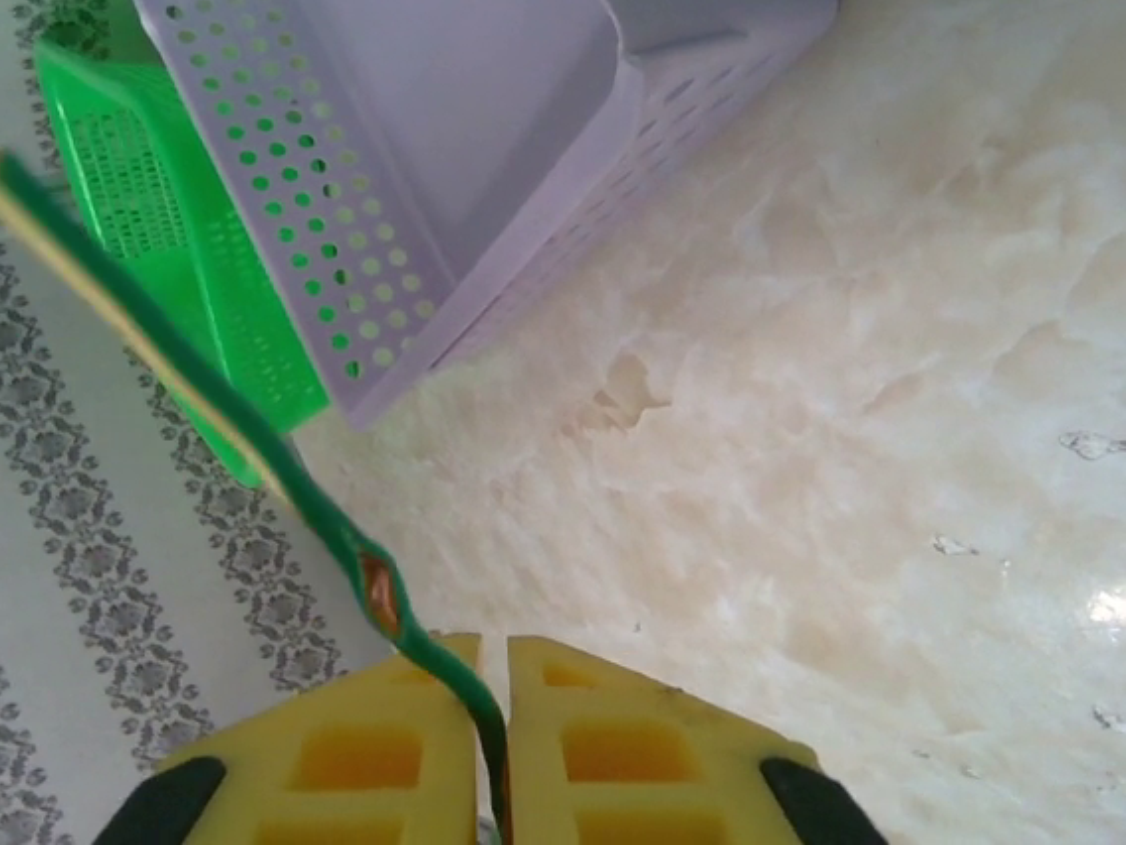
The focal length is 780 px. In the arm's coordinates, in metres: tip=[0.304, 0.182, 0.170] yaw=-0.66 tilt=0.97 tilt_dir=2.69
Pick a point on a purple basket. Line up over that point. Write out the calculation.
Purple basket: at (452, 112)
Where the gripper would land: (1094, 291)
Error right in the image ≈ -0.246 m
Error up in the image ≈ -0.020 m (as if seen from straight overhead; perspective puts the point's pixel above the landing spot)
Image right, in the arm's axes = (cos(yaw), sin(yaw)) = (cos(-0.66), sin(-0.66)) = (0.790, -0.613)
Image up, in the arm's axes = (-sin(yaw), cos(yaw)) = (0.613, 0.790)
Move = error right × image right + error up × image up = -0.246 × (0.790, -0.613) + (-0.020) × (0.613, 0.790) = (-0.207, 0.135) m
New position = tip + move = (0.304, 0.182) + (-0.207, 0.135) = (0.097, 0.317) m
Distance to move = √((-0.207)² + 0.135²) = 0.247 m
Lined up already (within 0.02 m)? 0.247 ≥ 0.02, so no
